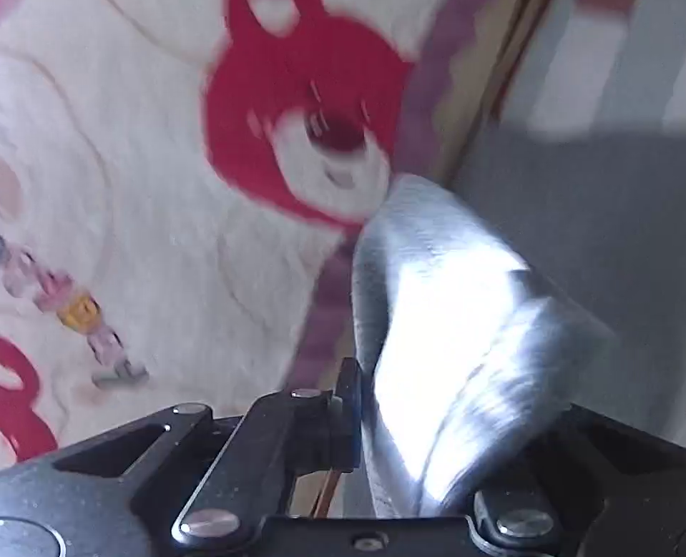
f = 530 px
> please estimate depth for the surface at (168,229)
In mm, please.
412mm.
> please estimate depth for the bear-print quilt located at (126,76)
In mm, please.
337mm.
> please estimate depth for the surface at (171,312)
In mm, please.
453mm.
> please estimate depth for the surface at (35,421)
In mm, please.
462mm.
